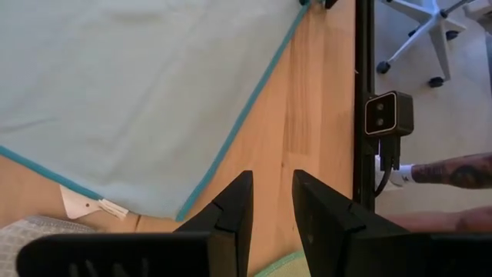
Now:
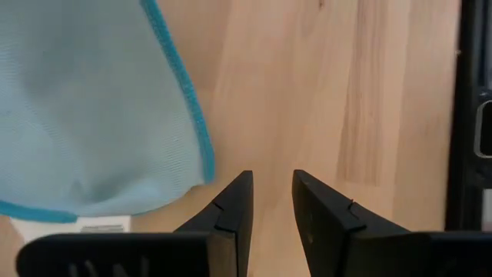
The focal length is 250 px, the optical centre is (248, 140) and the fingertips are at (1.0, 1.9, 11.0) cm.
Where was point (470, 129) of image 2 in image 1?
[362, 118]
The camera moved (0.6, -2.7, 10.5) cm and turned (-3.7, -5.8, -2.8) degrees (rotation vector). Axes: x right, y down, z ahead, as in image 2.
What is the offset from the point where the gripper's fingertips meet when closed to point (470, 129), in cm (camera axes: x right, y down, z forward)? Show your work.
In image 1: (362, 118)
Lens distortion: small
With the camera's turn undone = (362, 118) rotated by (3.7, 5.8, 2.8) degrees = (397, 107)
Shift in x = 397 − 470 = -73 px
Pixels from centre = 397 − 248 = 149 px
Depth = (focal length × move right − pixels from centre × move ahead) ÷ shift = (250 × 0.6 − 149 × 10.5) ÷ (-73) = (150 − 1564.5) ÷ (-73) = -1414.5 ÷ (-73) = 19.4 cm
Right of the camera ≈ 17.5 cm
Down from the camera ≈ -0.9 cm
From the fingertips = (right, down, depth) − fingertips = (17.5, -0.9, 19.4) − (1.0, 1.9, 11.0) = (16.5, -2.8, 8.4) cm
Between the fingers? no
